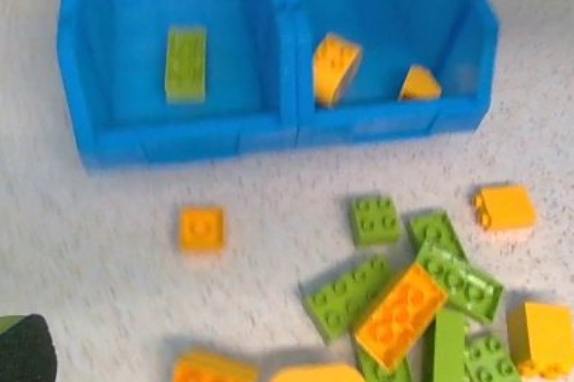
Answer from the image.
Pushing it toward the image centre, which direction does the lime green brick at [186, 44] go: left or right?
Right
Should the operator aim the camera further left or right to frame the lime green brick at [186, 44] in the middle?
Left
